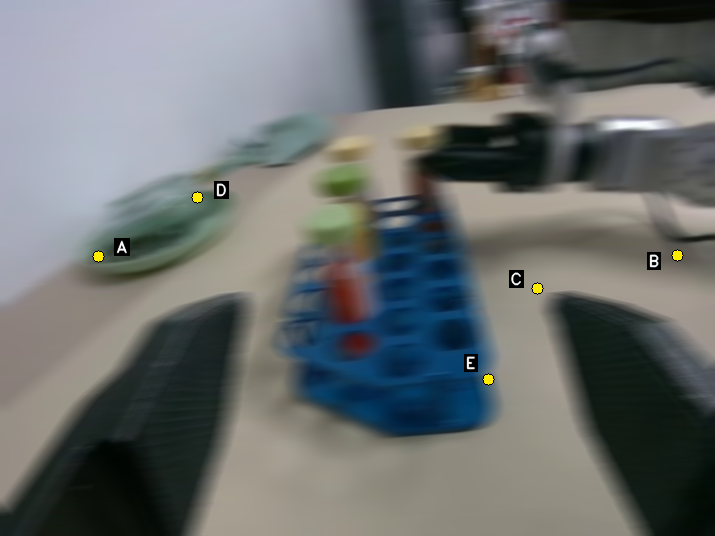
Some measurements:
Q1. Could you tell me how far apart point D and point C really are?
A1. 427 millimetres

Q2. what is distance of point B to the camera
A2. 347 millimetres

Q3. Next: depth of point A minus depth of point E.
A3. 233 millimetres

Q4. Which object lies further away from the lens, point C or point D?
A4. point D

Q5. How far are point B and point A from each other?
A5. 588 millimetres

